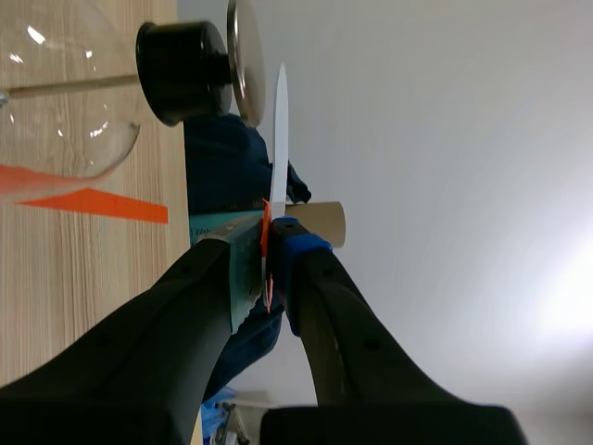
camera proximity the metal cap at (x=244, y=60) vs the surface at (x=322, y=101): metal cap at (x=244, y=60)
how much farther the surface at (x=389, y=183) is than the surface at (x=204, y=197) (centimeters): 52.0
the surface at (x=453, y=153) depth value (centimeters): 97.5
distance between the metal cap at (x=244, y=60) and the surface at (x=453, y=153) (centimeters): 95.6
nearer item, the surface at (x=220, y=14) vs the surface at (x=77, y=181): surface at (x=77, y=181)
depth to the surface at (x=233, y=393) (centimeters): 183.3
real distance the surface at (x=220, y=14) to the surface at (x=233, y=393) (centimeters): 170.8
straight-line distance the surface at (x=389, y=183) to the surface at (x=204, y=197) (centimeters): 65.2
